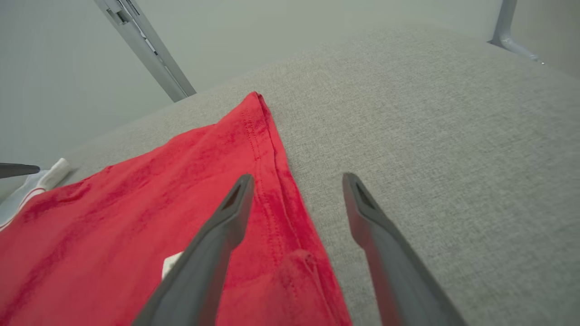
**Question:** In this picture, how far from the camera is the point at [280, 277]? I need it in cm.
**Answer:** 11.3 cm.

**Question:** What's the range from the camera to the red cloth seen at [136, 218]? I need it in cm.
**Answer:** 17.5 cm.

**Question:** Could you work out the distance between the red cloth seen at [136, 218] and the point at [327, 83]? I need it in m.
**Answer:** 0.215 m.

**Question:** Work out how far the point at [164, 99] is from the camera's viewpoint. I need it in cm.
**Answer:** 64.0 cm.

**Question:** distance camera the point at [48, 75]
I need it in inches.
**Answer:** 21.1 in.

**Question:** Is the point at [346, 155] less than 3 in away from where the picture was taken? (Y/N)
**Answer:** N.

